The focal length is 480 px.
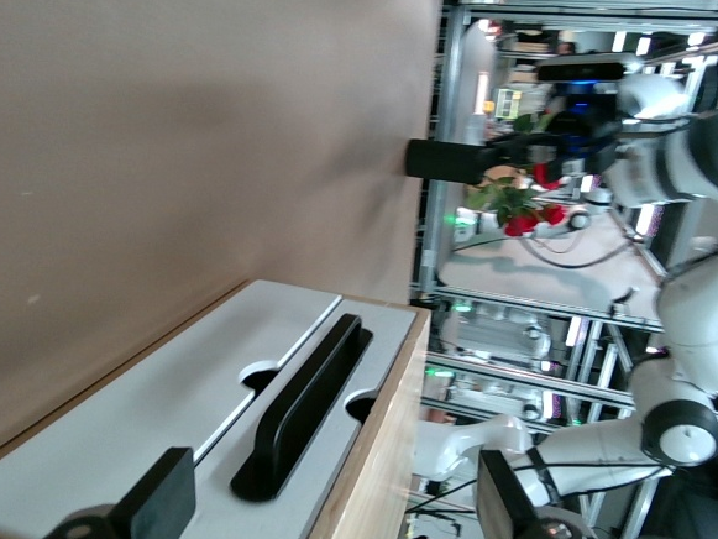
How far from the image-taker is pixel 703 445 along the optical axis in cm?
72.7

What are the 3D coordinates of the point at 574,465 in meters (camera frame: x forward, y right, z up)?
(0.896, 0.411, -0.375)

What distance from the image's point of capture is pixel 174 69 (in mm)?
381

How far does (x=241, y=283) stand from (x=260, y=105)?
7.59 inches

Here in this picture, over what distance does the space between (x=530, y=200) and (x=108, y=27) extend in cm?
72.9

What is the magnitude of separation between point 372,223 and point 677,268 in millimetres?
564

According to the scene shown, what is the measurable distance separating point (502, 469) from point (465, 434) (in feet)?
2.964

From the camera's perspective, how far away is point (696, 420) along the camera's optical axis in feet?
2.384

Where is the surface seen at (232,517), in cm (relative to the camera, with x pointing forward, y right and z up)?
(24.6, -6.5, -12.9)

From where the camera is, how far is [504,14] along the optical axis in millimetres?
1762

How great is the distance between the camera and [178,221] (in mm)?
414

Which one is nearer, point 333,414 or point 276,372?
point 333,414

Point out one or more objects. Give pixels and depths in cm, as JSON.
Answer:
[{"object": "handle", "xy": [303, 401], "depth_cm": 31.0}]

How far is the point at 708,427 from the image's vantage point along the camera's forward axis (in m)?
0.722

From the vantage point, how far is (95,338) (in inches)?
13.57

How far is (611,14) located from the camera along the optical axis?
5.476 feet

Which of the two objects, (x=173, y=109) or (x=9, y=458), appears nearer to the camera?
(x=9, y=458)

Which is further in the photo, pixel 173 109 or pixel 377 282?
pixel 377 282
